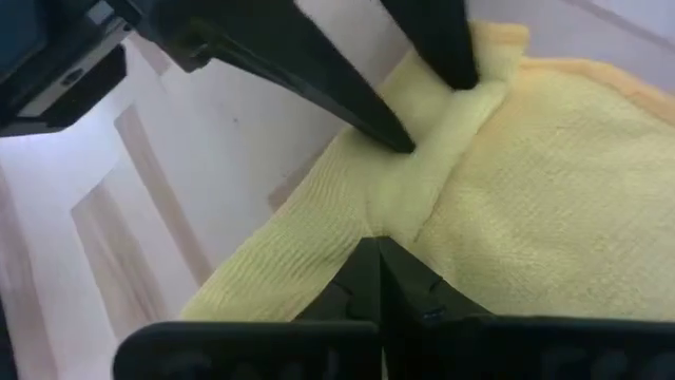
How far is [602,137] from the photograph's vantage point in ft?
0.366

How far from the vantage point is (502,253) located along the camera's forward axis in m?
0.110

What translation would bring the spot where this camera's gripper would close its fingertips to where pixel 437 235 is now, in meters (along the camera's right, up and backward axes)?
(0.023, 0.003, -0.009)

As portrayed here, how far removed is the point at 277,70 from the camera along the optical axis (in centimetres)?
9.5

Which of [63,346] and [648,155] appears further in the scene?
[63,346]

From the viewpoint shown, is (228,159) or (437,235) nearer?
(437,235)

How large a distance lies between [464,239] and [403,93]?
61 millimetres

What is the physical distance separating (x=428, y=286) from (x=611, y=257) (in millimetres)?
72

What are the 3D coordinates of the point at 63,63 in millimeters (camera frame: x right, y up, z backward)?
(-63, 29, -78)

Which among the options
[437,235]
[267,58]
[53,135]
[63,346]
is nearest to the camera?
[267,58]

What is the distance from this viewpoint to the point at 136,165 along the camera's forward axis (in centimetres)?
17.4

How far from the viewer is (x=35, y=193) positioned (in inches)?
7.59

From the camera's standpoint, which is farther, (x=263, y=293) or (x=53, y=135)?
(x=53, y=135)

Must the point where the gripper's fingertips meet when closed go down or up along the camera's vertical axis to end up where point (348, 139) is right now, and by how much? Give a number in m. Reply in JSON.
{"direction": "up", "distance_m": 0.039}

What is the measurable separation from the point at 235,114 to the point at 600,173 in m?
0.147

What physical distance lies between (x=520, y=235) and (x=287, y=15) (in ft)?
0.321

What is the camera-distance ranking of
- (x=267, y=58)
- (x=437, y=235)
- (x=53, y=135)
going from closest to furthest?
(x=267, y=58)
(x=437, y=235)
(x=53, y=135)

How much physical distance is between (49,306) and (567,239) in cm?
22.5

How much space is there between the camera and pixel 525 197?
0.114m

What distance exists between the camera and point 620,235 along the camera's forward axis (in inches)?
4.09

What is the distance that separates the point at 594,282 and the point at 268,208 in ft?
0.380

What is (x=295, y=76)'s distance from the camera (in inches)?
3.80

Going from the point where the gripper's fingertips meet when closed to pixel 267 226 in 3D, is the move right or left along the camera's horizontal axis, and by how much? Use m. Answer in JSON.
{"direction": "left", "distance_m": 0.038}

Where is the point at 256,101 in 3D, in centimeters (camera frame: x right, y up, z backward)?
(-3.9, 4.2, -16.2)

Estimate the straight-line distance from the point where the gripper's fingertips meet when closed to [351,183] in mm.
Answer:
30

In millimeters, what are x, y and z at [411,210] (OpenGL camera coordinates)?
(26, -7, -121)

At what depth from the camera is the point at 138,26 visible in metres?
0.082
